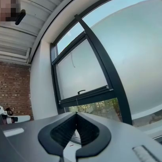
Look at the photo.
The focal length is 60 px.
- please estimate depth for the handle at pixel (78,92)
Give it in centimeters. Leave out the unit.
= 74.9
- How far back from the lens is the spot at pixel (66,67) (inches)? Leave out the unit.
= 38.3
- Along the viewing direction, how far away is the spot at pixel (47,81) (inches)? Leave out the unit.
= 37.2
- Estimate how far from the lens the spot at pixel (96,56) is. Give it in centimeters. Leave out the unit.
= 58.9
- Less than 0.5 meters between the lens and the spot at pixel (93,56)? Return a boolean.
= False
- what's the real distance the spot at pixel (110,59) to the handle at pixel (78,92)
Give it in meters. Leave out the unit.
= 0.518
